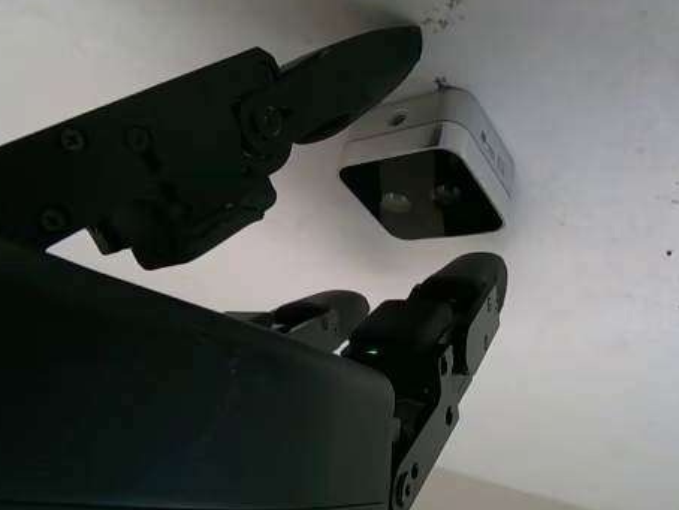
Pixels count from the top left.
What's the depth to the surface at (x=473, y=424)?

approx. 44 centimetres

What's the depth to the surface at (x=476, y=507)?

approx. 63 centimetres

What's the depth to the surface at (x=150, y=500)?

approx. 6 centimetres

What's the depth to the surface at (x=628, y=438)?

approx. 38 centimetres

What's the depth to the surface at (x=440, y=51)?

approx. 16 centimetres

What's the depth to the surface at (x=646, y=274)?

approx. 22 centimetres

